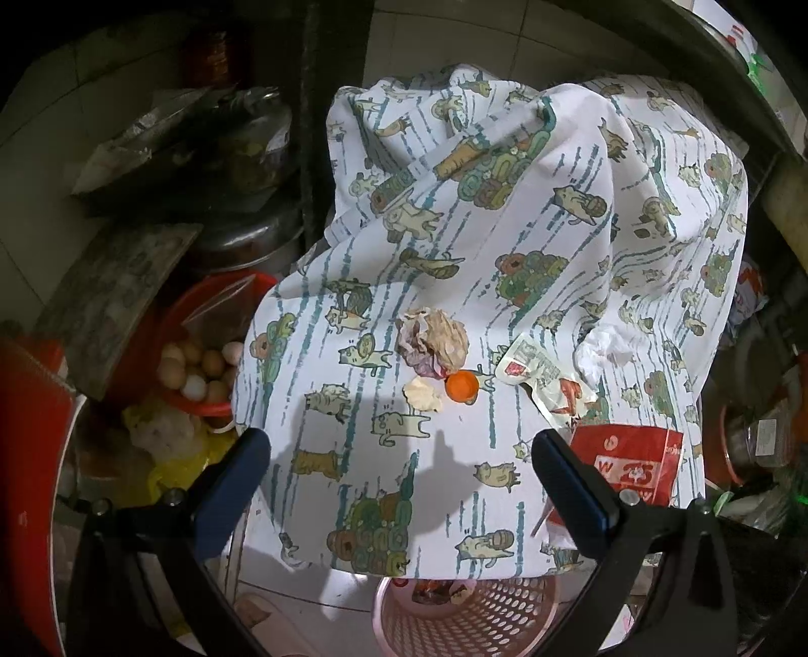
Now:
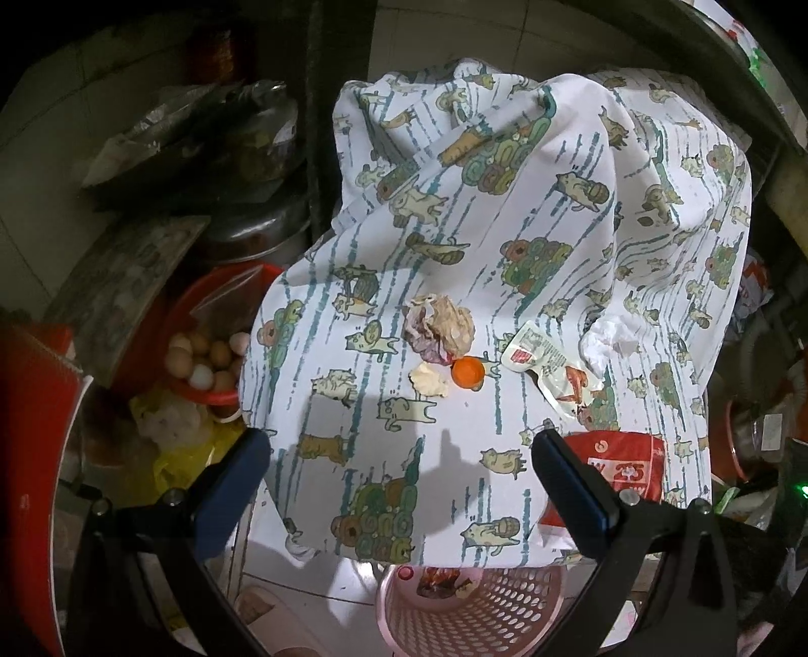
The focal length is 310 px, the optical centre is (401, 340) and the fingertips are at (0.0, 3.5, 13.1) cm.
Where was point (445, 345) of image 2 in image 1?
[438, 359]
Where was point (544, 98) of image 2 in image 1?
[544, 111]
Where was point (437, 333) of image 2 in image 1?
[430, 348]
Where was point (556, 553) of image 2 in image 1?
[550, 564]
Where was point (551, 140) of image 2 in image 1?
[549, 153]
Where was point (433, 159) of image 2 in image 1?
[428, 171]
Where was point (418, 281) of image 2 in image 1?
[411, 294]
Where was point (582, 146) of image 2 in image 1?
[580, 159]
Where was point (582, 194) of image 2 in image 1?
[579, 208]
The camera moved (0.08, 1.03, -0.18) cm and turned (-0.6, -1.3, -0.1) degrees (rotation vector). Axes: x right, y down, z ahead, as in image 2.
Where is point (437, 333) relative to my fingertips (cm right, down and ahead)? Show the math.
Match in image 1: (430, 348)
Lens distortion: small
Without the rotation = (430, 348) rotated by (0.6, 1.3, 0.1) degrees = (437, 345)
Shift in y = 345 - 333 = 12 px
Pixels from centre = 345 - 340 = 5 px
Depth = (focal length · move down - pixels from centre · move ahead) / shift = (310 · 1.03 - 5 · (-0.18)) / 12 = (319.3 - (-0.9)) / 12 = 320.2 / 12 = 26.7 cm
Right of the camera = (x - centre x) · depth / focal length = (437 - 401) · 26.7 / 310 = 3.1 cm
Down from the camera = (y - centre y) · depth / focal length = (333 - 340) · 26.7 / 310 = -0.6 cm
Offset = (right, down, depth) - fingertips = (3.1, -0.6, 26.7) - (0.0, 3.5, 13.1) = (3.1, -4.1, 13.6) cm
Is that point where the fingertips would close? no
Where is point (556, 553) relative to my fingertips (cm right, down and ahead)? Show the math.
Match in image 1: (550, 564)
Lens distortion: too large to triangulate
Depth by eye ≈ 20.4 cm
Right of the camera ≈ 13.9 cm
Down from the camera ≈ 19.1 cm
Offset = (right, down, depth) - fingertips = (13.9, 19.1, 20.4) - (0.0, 3.5, 13.1) = (13.9, 15.6, 7.3) cm
Is that point where the fingertips would close? no
